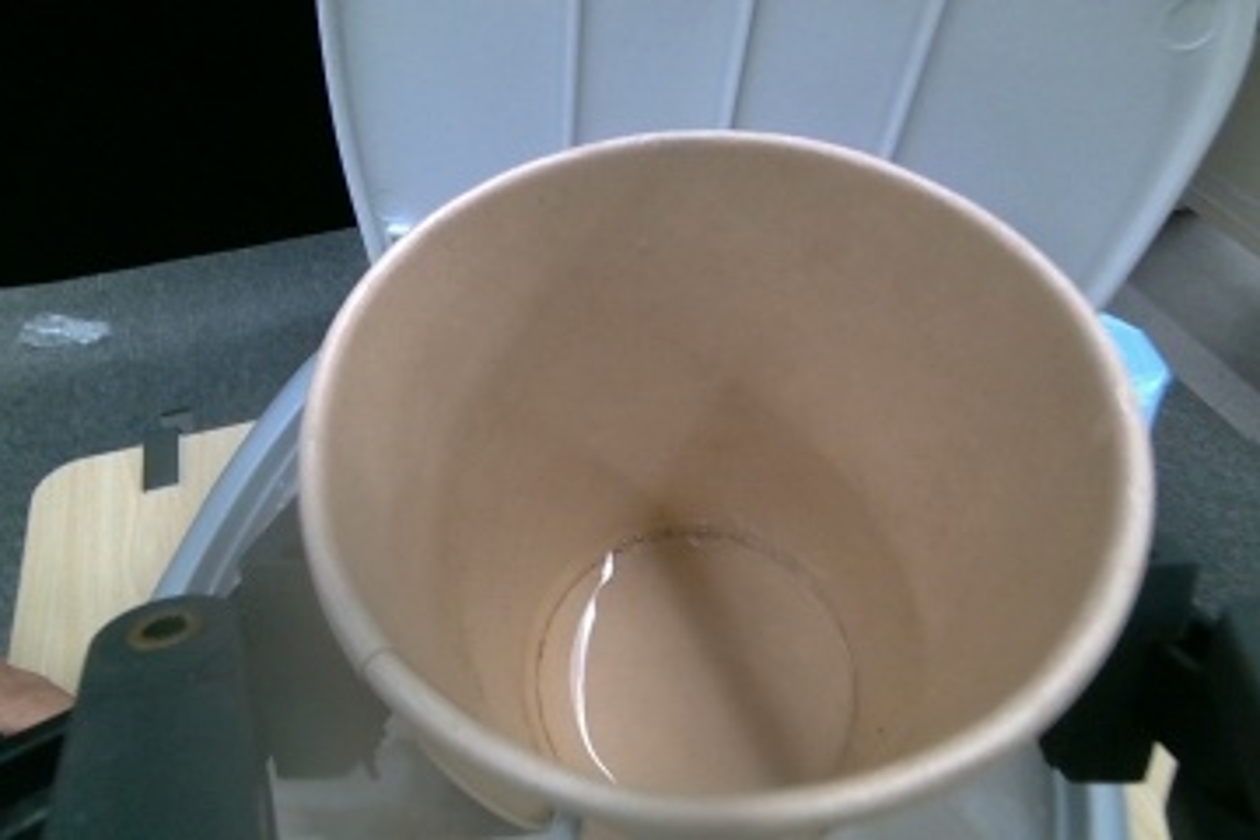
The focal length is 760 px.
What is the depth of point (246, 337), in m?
1.42
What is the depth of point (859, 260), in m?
0.09
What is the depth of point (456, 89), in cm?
16.0
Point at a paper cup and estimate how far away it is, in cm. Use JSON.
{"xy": [726, 474], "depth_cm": 15.1}
